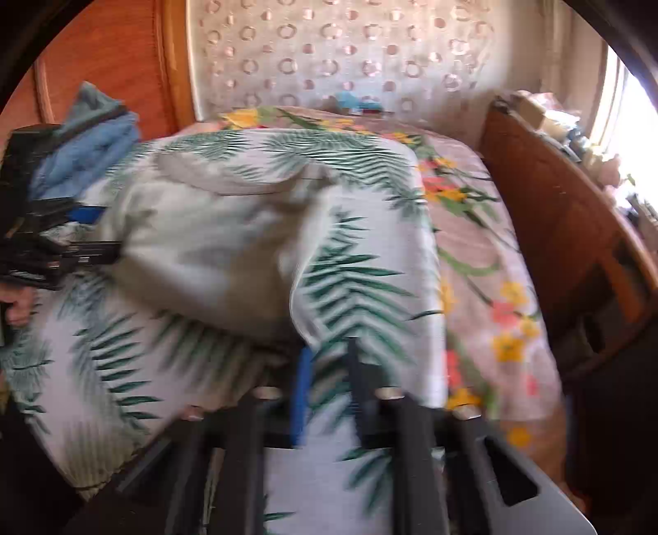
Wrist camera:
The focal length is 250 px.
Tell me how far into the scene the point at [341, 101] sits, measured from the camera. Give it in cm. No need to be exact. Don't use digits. one hundred fifty-nine centimetres
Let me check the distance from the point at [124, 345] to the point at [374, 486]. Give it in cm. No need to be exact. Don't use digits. eighteen centimetres
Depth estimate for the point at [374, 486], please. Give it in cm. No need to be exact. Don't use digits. ten centimetres
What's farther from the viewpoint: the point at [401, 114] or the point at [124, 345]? the point at [401, 114]
